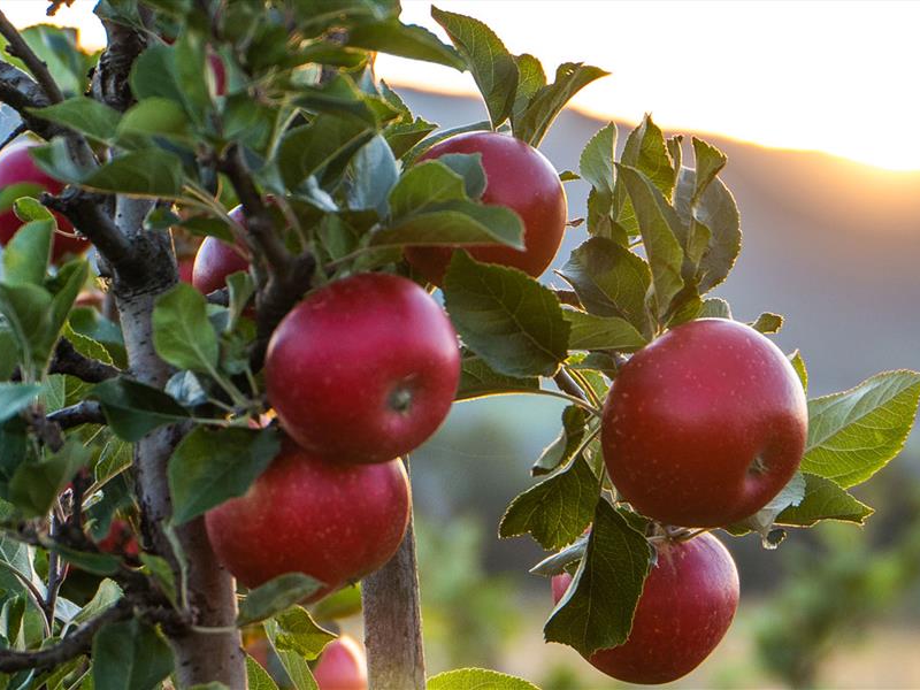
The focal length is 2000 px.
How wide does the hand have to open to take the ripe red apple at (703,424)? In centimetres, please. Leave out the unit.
7.5
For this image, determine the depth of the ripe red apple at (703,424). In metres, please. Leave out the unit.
0.698
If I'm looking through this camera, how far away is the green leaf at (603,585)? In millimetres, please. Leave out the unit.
770
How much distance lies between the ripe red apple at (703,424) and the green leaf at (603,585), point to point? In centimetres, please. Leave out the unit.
10.4
